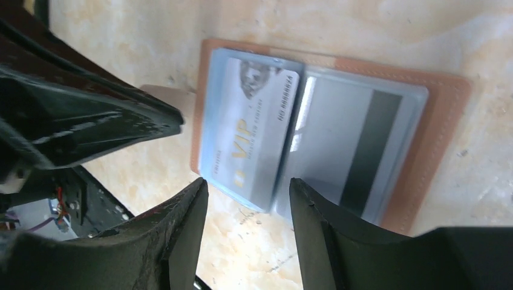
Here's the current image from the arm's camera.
Q: Which way, right or left, should a helper shove the thin grey-silver rectangular credit card located at (357, 113), as seen by the camera, so the gap between it and the gripper grows?
A: right
Q: Would a gripper nudging the tan cover located at (447, 87) straight to the image's closest side edge push it left or right?
A: right
Q: If someone blew on the tan cover located at (447, 87) from the side facing away from the middle of the photo, which way would it drift in the image, right or left?
A: left
Q: In the camera image, which side of the thin grey-silver rectangular credit card located at (357, 113), left or right, is the one nearer the gripper?
A: left
